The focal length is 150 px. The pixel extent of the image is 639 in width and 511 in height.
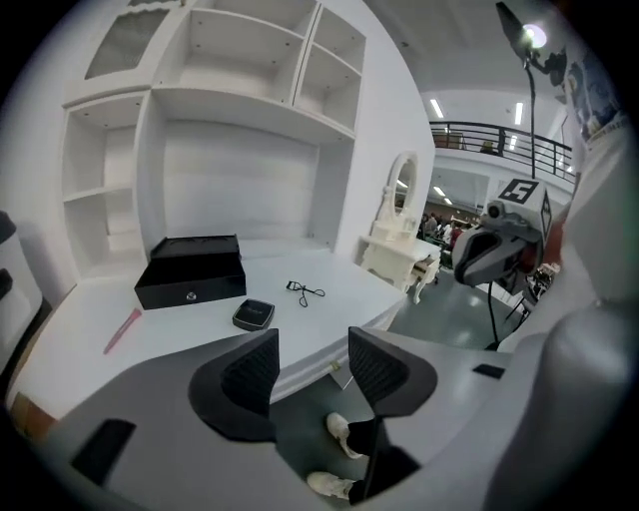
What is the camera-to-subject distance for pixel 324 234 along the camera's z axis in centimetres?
73.1

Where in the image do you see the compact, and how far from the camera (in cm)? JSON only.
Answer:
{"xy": [254, 313], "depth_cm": 25.3}

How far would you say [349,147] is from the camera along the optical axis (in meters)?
0.539

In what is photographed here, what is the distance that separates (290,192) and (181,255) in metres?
0.544

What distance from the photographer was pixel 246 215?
616mm

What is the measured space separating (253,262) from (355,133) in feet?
2.082

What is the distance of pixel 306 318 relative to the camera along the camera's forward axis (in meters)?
0.292

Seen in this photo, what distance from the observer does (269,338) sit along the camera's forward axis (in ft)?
0.279

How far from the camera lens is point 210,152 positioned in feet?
1.435

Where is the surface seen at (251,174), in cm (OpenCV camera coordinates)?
(-28.5, -34.7, 56.5)

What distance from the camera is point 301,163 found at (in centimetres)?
67.2

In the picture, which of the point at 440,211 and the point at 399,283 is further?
the point at 440,211

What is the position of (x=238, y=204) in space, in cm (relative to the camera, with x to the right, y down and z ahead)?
(-34.1, -21.9, 57.9)

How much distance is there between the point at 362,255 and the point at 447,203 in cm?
437.2

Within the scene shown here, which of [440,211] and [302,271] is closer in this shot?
[302,271]

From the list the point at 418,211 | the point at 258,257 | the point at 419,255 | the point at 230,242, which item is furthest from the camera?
the point at 418,211

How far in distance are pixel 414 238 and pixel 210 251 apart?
6.039 ft

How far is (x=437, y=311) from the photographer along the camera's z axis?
5.110 feet
